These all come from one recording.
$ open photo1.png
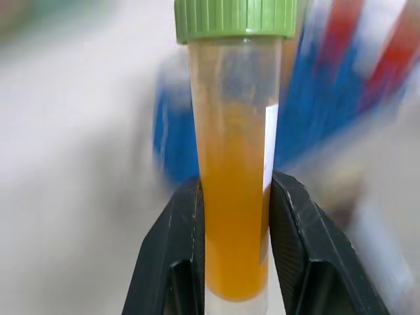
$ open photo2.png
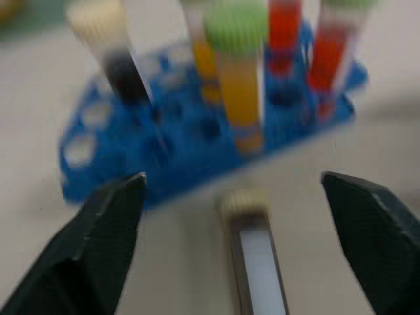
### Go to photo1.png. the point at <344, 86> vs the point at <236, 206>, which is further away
point at <344, 86>

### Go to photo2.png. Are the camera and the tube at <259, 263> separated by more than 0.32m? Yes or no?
No.

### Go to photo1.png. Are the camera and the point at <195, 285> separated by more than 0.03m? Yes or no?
Yes.

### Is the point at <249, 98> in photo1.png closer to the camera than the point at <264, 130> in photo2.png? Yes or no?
Yes.

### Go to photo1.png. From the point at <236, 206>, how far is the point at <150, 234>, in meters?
0.028

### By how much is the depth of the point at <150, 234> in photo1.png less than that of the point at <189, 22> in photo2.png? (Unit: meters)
0.114

